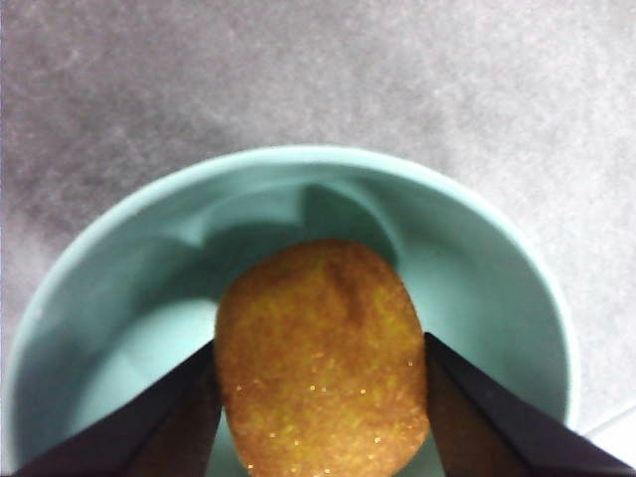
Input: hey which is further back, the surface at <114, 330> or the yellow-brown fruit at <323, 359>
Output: the surface at <114, 330>
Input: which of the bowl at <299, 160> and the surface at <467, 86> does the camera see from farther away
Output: the surface at <467, 86>
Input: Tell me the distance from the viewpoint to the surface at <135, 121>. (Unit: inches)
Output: roughly 5.0 inches
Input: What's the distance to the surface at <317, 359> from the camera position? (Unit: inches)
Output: roughly 3.8 inches
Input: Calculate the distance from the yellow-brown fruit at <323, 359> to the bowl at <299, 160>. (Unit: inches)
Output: roughly 1.7 inches
